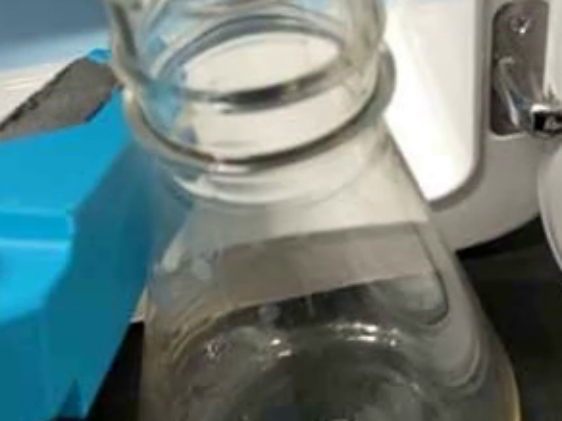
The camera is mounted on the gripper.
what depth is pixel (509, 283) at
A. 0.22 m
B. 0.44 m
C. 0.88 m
A
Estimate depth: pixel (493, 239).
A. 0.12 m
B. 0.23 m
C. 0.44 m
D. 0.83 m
B
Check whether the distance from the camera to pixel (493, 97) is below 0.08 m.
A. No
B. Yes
A
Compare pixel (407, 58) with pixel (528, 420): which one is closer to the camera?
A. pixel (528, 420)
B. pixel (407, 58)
A
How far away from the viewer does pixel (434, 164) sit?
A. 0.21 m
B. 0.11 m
A
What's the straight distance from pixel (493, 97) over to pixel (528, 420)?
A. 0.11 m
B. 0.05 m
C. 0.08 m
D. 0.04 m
C
